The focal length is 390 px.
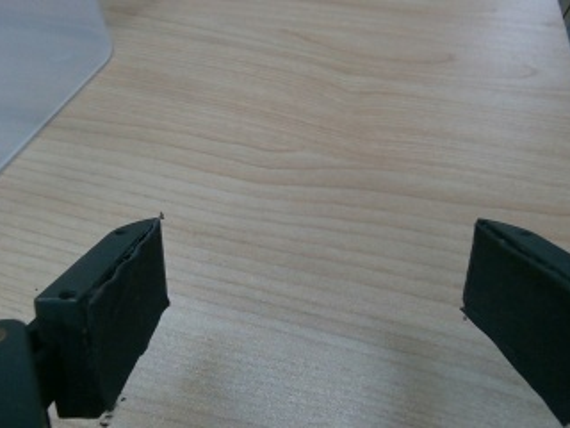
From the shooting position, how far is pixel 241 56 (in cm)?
21.4

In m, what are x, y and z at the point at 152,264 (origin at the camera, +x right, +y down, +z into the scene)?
(-0.029, 0.011, 0.085)

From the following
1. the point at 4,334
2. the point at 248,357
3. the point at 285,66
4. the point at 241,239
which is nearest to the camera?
the point at 4,334

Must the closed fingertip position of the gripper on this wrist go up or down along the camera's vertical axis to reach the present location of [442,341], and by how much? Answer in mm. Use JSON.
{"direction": "down", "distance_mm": 33}

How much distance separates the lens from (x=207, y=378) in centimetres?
11.4

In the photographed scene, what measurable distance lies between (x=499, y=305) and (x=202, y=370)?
0.271 feet

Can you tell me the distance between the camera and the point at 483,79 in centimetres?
20.1

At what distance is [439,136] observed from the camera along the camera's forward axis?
0.577 feet

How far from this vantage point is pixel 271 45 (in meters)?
0.220

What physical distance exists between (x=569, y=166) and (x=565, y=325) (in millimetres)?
128

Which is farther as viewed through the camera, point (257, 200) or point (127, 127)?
point (127, 127)

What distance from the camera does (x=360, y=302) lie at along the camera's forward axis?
129 mm

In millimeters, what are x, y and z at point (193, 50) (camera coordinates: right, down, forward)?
(-52, -92, 217)

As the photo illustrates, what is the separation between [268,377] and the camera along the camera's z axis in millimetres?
115

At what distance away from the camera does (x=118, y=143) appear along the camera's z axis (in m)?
0.173

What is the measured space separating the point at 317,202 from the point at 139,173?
0.248 feet

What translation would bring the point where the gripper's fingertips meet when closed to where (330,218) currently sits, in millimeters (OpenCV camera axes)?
(10, -5, 36)

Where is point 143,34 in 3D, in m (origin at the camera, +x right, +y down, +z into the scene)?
(-0.084, -0.106, 0.227)

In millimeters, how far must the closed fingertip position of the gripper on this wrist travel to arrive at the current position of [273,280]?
29

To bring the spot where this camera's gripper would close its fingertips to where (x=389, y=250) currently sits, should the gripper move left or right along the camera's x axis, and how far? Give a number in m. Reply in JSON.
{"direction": "right", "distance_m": 0.030}

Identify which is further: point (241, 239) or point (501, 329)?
point (241, 239)

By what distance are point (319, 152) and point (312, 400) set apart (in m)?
0.099

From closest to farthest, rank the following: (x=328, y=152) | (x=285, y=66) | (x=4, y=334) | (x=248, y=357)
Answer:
(x=4, y=334)
(x=248, y=357)
(x=328, y=152)
(x=285, y=66)

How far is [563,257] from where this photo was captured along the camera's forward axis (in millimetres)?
73

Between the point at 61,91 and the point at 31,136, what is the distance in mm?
33

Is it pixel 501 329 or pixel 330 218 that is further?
pixel 330 218

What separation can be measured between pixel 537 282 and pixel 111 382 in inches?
3.14
